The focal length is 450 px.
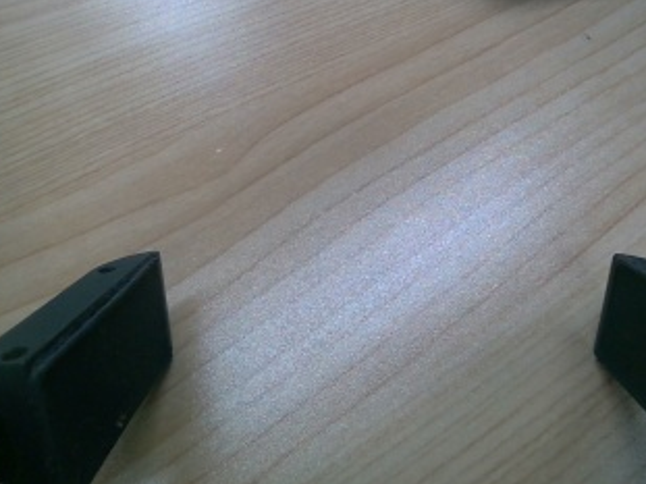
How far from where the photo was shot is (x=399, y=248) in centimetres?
10.7

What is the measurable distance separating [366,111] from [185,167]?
0.171 ft

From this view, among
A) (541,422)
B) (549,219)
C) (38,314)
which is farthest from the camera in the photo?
(549,219)

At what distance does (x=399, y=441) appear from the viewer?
0.089m

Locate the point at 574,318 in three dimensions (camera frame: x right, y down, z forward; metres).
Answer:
(0.056, 0.017, 0.098)

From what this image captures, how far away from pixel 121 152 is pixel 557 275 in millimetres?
116

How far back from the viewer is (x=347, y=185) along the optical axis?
0.116 metres

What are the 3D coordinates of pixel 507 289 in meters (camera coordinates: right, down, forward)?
(0.043, 0.011, 0.102)

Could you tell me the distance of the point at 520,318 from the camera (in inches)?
3.89

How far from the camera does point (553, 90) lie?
12.8 centimetres

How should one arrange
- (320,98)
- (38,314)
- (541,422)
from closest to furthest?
(38,314)
(541,422)
(320,98)

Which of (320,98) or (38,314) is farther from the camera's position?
(320,98)

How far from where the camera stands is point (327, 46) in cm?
14.0

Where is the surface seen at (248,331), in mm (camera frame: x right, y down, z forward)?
(-16, 20, 100)

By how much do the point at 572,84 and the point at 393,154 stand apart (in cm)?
6.0

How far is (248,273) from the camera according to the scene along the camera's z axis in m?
0.106

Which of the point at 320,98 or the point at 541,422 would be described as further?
the point at 320,98

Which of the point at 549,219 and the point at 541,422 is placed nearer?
the point at 541,422

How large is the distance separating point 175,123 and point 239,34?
0.131ft

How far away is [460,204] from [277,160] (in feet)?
0.161

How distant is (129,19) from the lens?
0.149 metres

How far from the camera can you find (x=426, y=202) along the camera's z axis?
113 mm

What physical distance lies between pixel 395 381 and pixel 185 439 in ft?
0.144
